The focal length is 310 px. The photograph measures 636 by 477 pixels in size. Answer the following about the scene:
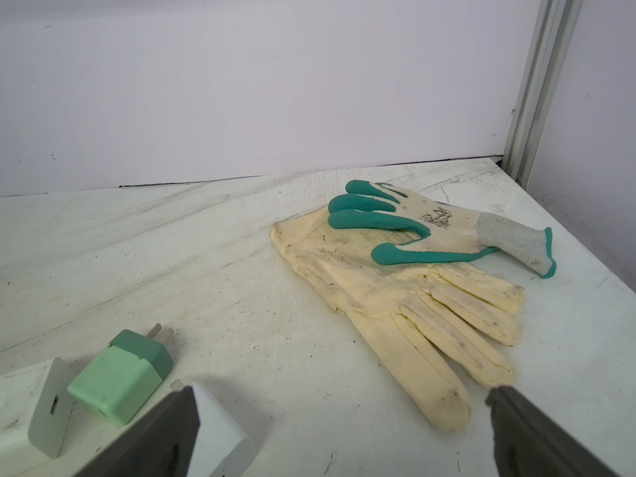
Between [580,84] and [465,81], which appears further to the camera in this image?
[465,81]

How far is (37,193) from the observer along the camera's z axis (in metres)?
0.487

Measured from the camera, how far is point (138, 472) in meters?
0.078

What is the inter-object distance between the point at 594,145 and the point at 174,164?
1.797 feet

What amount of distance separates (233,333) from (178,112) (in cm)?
30.5

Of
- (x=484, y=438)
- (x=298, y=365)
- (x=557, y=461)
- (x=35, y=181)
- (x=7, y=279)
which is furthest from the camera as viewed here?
(x=35, y=181)

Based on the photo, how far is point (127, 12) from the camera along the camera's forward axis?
0.366 meters

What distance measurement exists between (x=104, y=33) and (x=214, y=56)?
12.4 cm

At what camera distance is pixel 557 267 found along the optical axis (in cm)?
29.2

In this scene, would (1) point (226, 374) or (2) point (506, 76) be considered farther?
(2) point (506, 76)

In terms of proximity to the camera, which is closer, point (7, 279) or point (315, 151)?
point (7, 279)

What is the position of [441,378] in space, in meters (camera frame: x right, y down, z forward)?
(0.085, 0.089, 0.208)

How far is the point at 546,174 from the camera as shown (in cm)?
42.2

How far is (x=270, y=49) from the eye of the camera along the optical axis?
1.282 feet

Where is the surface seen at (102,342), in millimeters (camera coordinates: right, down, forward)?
(-178, 80, 273)

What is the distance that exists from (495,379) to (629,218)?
0.251m

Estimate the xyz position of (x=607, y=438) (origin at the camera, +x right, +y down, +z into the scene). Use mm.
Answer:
(178, 114, 181)

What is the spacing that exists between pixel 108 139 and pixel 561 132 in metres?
0.613

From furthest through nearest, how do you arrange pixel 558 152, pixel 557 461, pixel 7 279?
pixel 558 152
pixel 7 279
pixel 557 461

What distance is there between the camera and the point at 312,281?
0.286m

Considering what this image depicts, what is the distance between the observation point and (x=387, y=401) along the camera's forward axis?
212 mm

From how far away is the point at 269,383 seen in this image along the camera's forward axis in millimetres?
231

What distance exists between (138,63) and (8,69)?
15.1 cm
